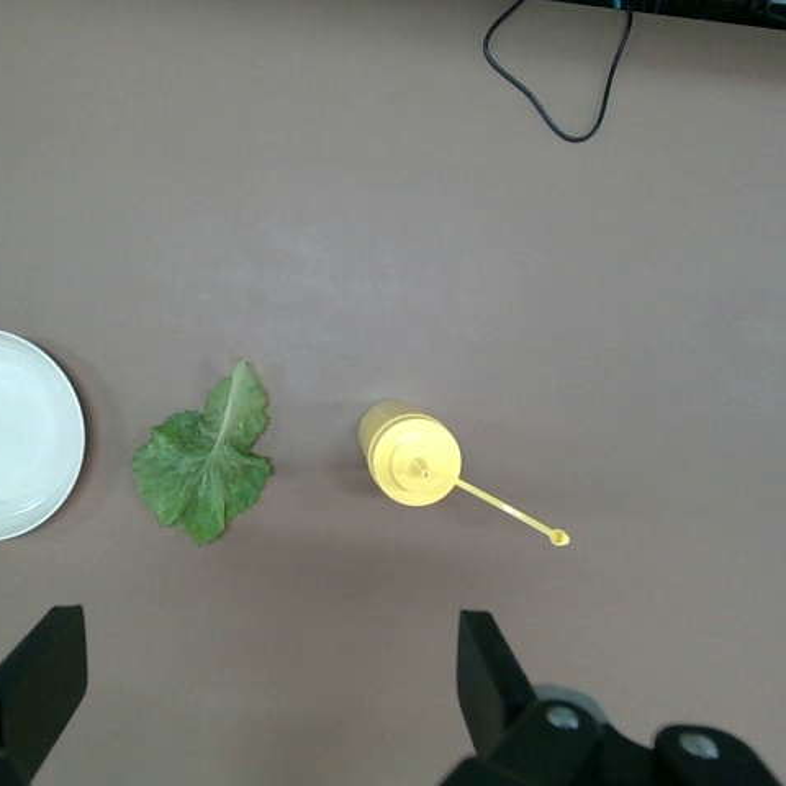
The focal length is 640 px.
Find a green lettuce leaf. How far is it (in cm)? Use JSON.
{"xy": [203, 459], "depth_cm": 58.6}
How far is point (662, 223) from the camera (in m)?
0.59
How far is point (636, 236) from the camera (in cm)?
58.9
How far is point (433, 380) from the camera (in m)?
0.60
